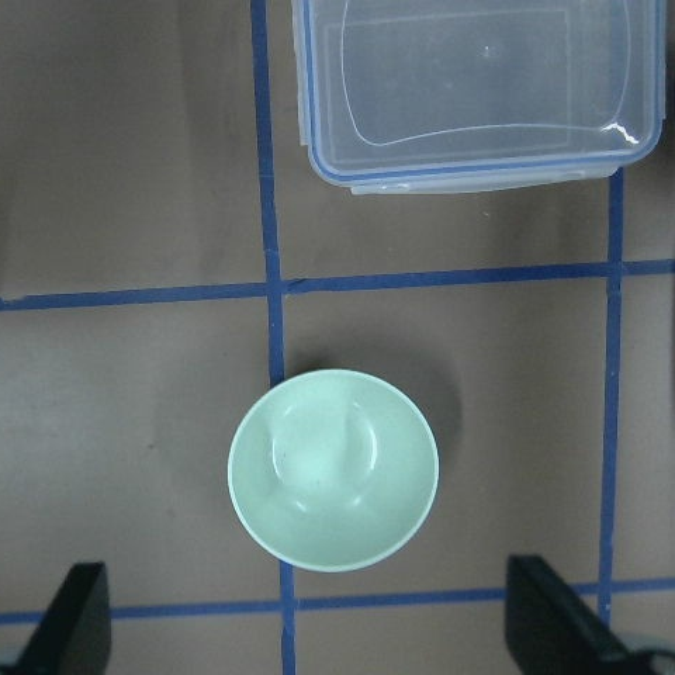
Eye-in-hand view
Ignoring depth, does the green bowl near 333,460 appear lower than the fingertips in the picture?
No.
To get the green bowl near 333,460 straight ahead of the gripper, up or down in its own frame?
It's down in the gripper's frame.
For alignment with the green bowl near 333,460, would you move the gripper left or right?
From what I can see, right.
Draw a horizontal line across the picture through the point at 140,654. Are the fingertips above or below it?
In the picture, the fingertips are above the point at 140,654.
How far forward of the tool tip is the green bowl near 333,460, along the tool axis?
Approximately 30 centimeters.
